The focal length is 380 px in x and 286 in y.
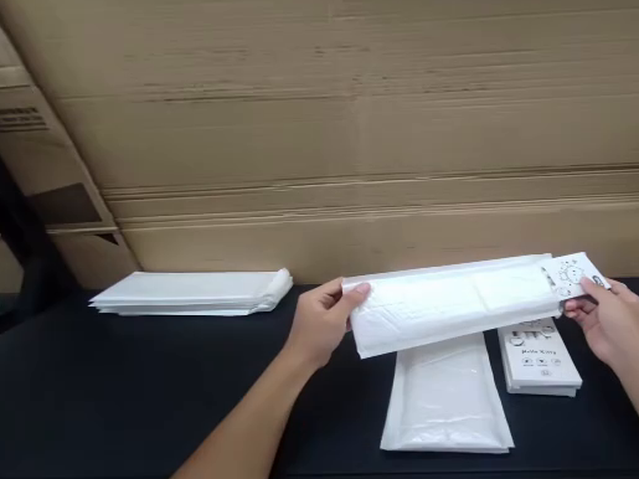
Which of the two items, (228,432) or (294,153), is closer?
(228,432)

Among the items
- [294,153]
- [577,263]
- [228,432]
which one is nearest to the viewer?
[228,432]

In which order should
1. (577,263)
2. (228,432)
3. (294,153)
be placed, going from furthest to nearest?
(294,153) > (577,263) > (228,432)

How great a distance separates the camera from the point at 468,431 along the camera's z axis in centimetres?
30.0

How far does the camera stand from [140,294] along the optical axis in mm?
656

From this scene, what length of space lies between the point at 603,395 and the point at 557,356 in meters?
0.060

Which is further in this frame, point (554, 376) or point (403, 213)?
point (403, 213)

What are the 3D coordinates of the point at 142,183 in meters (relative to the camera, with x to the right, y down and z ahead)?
(-0.257, -0.112, 0.674)

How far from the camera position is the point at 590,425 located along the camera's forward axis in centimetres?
30.5

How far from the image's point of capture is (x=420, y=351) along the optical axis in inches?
16.50

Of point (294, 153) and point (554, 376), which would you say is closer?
point (554, 376)

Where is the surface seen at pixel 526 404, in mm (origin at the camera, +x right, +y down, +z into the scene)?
(199, 214, 333)

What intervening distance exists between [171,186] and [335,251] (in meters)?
0.280

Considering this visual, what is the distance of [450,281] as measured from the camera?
0.392 meters

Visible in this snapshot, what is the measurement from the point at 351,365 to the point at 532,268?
25.1cm

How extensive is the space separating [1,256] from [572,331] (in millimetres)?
1087

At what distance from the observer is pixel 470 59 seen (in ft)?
1.561

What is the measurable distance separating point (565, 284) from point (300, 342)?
298 millimetres

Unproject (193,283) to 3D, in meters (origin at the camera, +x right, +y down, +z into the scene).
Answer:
(-0.180, 0.088, 0.643)

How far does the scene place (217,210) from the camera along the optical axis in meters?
0.671

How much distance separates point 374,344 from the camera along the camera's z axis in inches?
14.57

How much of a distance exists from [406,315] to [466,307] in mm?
64

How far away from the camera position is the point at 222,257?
70.3cm
